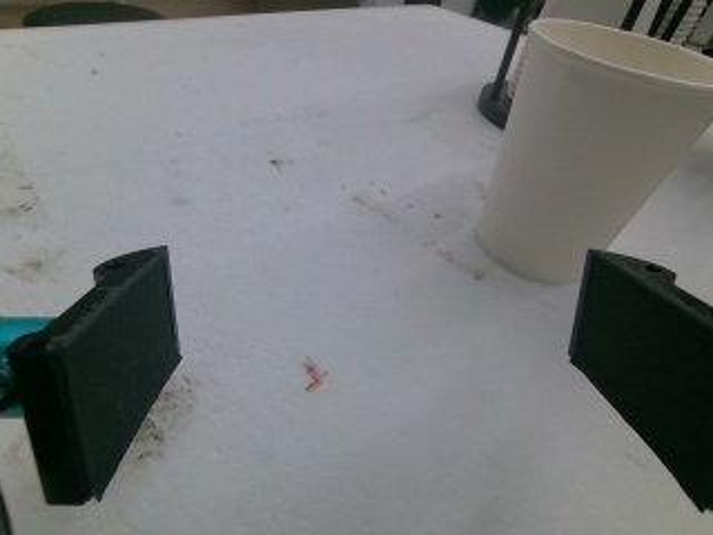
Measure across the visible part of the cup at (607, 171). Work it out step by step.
Actual size ≈ 10.5 cm
Edges: (577, 278), (645, 37)
Apparent size = √((645 - 577)² + (278 - 37)²) = 250 px
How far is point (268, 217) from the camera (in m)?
0.217
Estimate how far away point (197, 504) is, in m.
0.118
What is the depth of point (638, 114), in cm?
15.4
